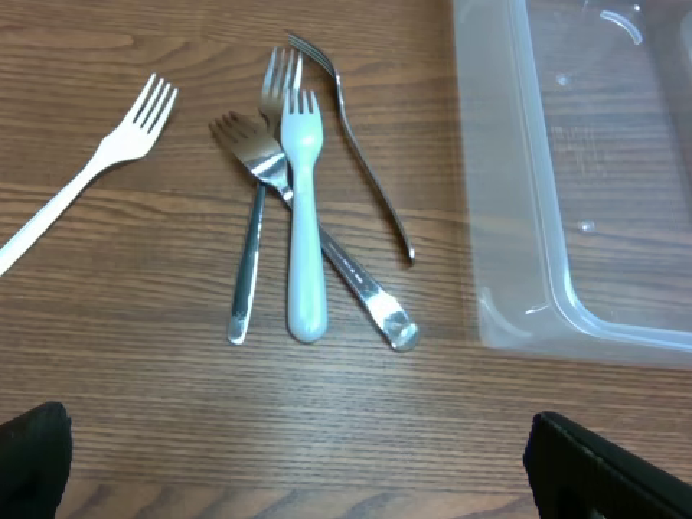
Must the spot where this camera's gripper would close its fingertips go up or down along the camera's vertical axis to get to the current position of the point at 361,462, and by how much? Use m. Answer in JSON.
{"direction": "down", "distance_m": 0.072}

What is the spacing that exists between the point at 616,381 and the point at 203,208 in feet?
0.871

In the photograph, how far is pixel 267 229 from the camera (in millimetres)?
282

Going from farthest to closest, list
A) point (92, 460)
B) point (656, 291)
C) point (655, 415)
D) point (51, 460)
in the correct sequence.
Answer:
point (656, 291)
point (655, 415)
point (92, 460)
point (51, 460)

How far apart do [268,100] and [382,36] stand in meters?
0.107

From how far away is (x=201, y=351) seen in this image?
249 mm

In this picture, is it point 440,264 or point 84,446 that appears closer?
point 84,446

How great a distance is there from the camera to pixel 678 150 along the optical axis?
0.361 meters

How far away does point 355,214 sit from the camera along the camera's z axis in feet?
0.972

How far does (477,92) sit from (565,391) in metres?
0.190

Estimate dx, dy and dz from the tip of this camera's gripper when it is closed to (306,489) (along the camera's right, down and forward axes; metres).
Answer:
(-0.010, 0.083, 0.141)

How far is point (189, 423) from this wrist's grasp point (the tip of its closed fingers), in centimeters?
16.6

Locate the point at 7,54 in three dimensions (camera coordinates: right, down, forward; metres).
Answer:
(-0.227, -0.138, 0.292)

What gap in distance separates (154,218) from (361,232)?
12.5 cm

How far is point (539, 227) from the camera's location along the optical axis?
20.6 cm

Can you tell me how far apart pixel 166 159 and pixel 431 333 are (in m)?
0.194

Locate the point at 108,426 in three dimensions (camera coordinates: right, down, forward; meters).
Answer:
(-0.121, 0.085, 0.227)

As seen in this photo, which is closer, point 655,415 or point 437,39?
point 655,415

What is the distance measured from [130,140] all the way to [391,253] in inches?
6.96

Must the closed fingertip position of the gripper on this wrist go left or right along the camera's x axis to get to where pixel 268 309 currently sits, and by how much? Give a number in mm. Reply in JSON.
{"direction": "left", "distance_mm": 34}

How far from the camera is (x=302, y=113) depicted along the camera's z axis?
0.290 m

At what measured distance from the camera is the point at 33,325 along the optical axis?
237 mm

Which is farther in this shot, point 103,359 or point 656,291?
point 656,291

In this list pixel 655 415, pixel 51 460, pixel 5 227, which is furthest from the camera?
pixel 655 415

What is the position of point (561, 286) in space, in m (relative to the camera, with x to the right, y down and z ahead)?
(0.084, 0.011, 0.193)

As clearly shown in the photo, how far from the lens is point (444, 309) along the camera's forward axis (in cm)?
28.5

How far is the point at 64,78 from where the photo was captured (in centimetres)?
29.3
